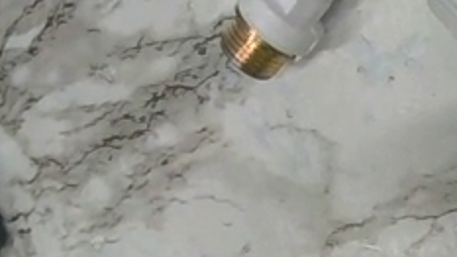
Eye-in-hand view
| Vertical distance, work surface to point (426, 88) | 0.0cm |
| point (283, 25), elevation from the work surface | 2.4cm |
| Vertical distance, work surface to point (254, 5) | 2.5cm |
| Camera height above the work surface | 22.5cm |
